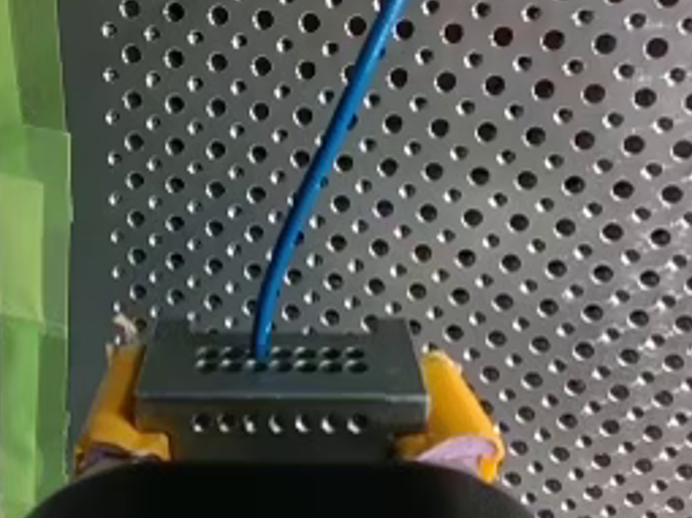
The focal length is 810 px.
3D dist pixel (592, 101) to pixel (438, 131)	0.06m
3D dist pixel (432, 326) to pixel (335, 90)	0.12m
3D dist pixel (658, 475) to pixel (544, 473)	0.05m
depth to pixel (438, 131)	0.37m
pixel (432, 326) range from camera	0.40m
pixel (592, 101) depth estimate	0.36m
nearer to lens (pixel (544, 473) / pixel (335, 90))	Pixel (335, 90)
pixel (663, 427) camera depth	0.41m
